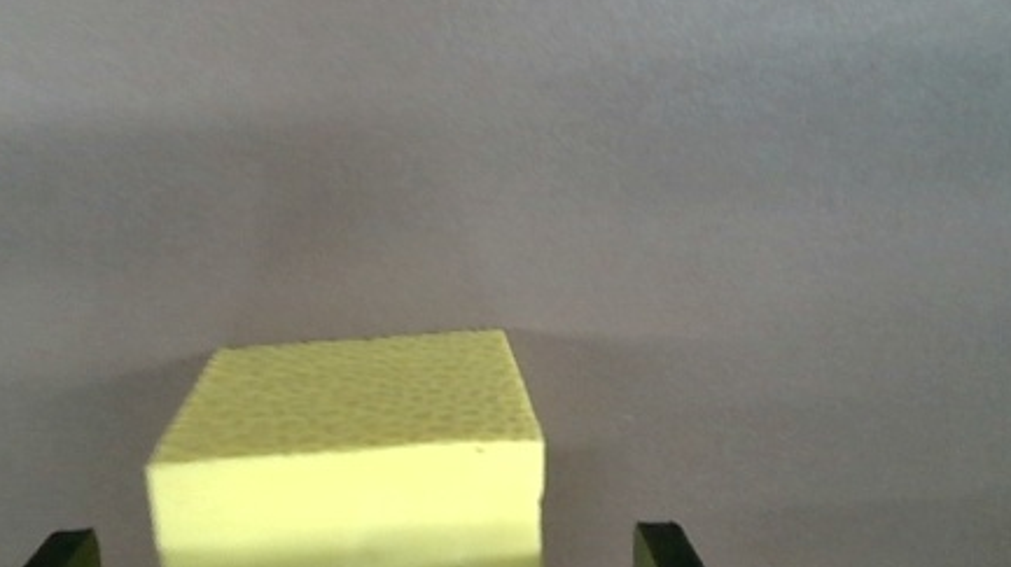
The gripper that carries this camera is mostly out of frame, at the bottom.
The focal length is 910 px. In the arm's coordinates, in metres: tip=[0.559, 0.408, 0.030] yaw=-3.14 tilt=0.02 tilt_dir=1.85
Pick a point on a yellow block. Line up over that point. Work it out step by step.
Yellow block: pixel (346, 488)
Where the gripper would land: (368, 542)
Gap right in the image ≈ -0.001 m
Gap up in the image ≈ 0.025 m
Image right, in the arm's axes = (cos(yaw), sin(yaw)) = (cos(-3.14), sin(-3.14)) = (-1.000, -0.002)
Image up, in the arm's axes = (-sin(yaw), cos(yaw)) = (0.002, -1.000)
Move = gap right * image right + gap up * image up = -0.001 * (-1.000, -0.002) + 0.025 * (0.002, -1.000) = (0.001, -0.025) m
New position = tip + move = (0.559, 0.408) + (0.001, -0.025) = (0.560, 0.383) m
Length of the move = sqrt(0.001^2 + (-0.025)^2) = 0.025 m
Lined up already (within 0.02 m)? 0.025 >= 0.02, so no
